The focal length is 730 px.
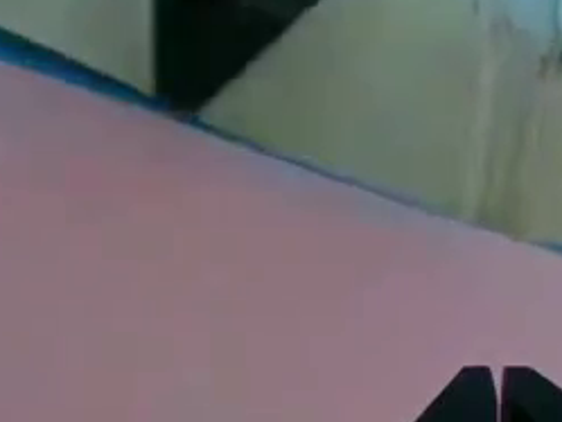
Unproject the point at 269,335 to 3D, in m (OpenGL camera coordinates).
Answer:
(-0.003, -0.036, -0.217)

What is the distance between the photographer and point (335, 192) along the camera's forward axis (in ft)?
0.827

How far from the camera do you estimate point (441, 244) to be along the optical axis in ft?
0.846

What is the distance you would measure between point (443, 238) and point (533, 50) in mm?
137

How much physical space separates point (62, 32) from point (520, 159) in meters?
0.175

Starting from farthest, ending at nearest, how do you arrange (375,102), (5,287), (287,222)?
(375,102)
(287,222)
(5,287)

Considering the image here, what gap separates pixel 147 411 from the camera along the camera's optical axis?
0.637 feet

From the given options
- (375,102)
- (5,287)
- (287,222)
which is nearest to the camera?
(5,287)

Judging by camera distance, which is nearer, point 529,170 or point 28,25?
point 28,25

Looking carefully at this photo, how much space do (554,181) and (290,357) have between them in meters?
0.151

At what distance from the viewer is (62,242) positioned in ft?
0.682

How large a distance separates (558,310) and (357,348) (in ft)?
0.293

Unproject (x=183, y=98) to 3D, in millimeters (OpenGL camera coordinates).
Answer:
(-27, 33, -230)

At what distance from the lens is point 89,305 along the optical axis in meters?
0.202

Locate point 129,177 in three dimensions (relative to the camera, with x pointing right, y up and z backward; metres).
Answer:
(-0.042, 0.009, -0.227)

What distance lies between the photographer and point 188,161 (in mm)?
238

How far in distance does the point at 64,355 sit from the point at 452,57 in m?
0.205

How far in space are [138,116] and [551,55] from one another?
0.210 metres

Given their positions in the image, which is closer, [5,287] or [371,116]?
[5,287]

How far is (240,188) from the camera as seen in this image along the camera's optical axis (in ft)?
0.786

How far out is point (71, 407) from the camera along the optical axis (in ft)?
0.616

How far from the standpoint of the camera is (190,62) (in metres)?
0.224

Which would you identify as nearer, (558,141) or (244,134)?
(244,134)
